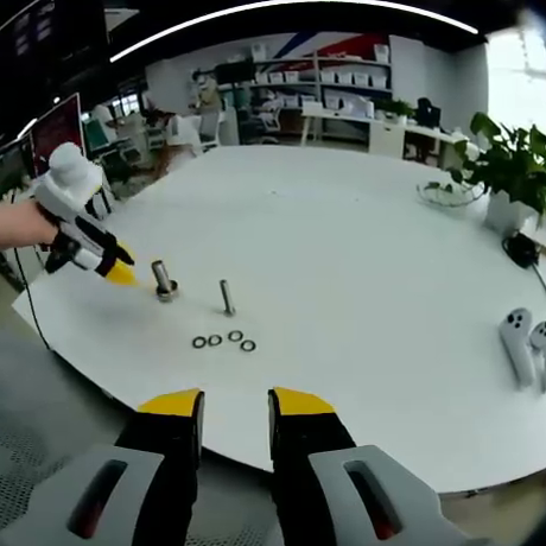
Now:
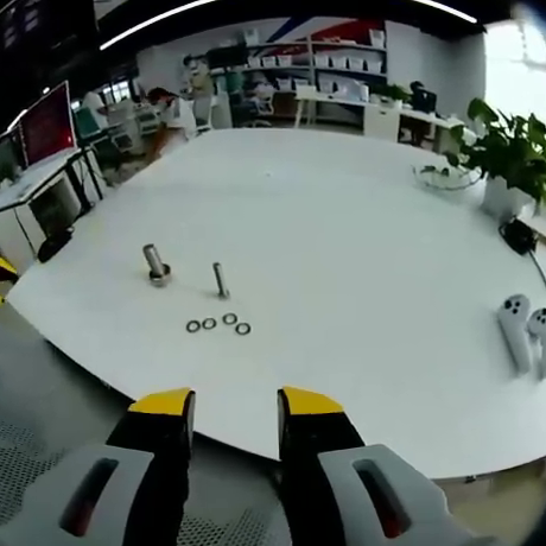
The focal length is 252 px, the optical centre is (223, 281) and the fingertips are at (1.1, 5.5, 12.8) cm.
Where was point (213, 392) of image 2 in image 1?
[217, 407]
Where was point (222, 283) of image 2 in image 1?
[228, 300]
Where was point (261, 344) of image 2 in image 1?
[266, 361]
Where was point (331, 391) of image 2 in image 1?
[324, 393]
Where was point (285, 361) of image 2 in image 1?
[289, 377]
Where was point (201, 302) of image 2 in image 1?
[207, 318]
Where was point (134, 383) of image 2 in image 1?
[136, 395]
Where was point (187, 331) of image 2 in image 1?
[193, 347]
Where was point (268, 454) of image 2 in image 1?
[271, 468]
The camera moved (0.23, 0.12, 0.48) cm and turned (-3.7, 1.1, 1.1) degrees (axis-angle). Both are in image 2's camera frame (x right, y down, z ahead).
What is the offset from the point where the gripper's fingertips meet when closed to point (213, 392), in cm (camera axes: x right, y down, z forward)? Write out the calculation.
Match in image 1: (217, 407)
Lens distortion: too large to triangulate
Depth by eye ~ 25.7 cm
Right of the camera ~ -1.1 cm
Down from the camera ~ 12.1 cm
Offset = (right, down, depth) - fingertips = (-1.1, 12.1, 25.7) - (1.1, 5.5, 12.8) = (-2.2, 6.6, 12.9) cm
If I closed now, would that point be between the fingertips? no
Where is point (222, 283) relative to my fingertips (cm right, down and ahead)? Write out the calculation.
Match in image 1: (228, 300)
Lens distortion: small
With the camera's turn undone = (228, 300) rotated by (3.7, -1.1, -1.1) degrees = (223, 284)
Disparity in x = 223 - 222 = 1 px, too small to triangulate
Depth by eye ~ 33.1 cm
Right of the camera = (x - centre x) * depth / focal length = (222 - 223) * 33.1 / 252 = -0.1 cm
Down from the camera = (y - centre y) * depth / focal length = (283 - 281) * 33.1 / 252 = 0.3 cm
Offset = (right, down, depth) - fingertips = (-0.1, 0.3, 33.1) - (1.1, 5.5, 12.8) = (-1.2, -5.2, 20.3) cm
If I closed now, would that point be between the fingertips? no
